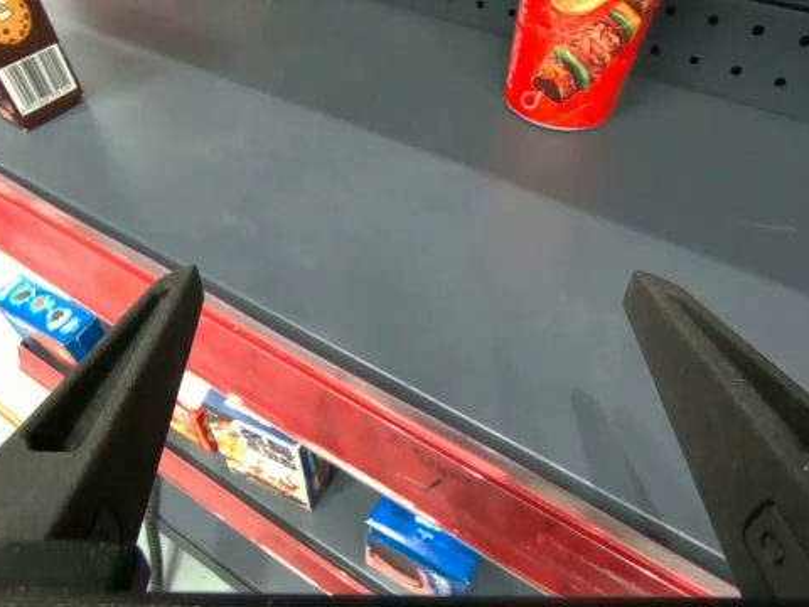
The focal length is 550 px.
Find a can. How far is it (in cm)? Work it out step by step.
Position in the image: (577, 39)
Endpoints: (509, 64), (632, 64)
Size in pixels = 632 - 509 = 123 px
Physical size ~ 6.3 cm
Distance = focal length * physical size / size in pixels = 550 * 6.3 / 123 = 28.2 cm
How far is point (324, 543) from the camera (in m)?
0.528
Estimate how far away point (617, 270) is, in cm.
24.0
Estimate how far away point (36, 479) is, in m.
0.069
